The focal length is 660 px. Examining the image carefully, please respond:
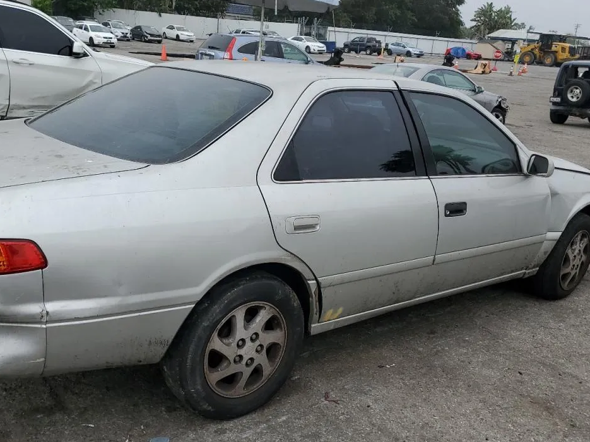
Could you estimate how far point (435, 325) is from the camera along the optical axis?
4165mm

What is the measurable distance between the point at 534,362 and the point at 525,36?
2761 inches

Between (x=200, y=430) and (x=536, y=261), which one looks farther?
(x=536, y=261)

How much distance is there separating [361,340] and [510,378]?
0.82m

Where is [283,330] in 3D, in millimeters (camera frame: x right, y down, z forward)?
(-51, 489, 2943)

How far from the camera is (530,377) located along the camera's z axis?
3.60 metres

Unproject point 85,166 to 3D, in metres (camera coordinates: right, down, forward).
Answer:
(-0.82, -0.22, 2.56)

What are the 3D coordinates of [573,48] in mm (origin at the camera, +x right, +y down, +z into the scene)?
(25167, -15553, 61493)

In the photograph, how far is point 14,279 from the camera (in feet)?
7.10

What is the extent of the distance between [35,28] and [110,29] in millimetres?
39864

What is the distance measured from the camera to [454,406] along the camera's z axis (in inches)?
126

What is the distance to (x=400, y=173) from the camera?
135 inches

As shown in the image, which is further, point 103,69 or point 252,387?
point 103,69

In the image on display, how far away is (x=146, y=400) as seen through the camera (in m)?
2.98

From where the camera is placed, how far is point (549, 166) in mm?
4150

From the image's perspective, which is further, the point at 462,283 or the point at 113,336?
the point at 462,283

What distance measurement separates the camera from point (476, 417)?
123 inches

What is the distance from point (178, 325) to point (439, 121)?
2001 mm

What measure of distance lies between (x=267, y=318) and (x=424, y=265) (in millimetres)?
1048

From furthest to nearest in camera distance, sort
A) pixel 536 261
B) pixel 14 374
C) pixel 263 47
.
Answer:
pixel 263 47 → pixel 536 261 → pixel 14 374

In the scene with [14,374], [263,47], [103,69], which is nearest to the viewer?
[14,374]

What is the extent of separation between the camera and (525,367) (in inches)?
146

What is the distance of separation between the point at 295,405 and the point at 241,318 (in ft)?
1.96
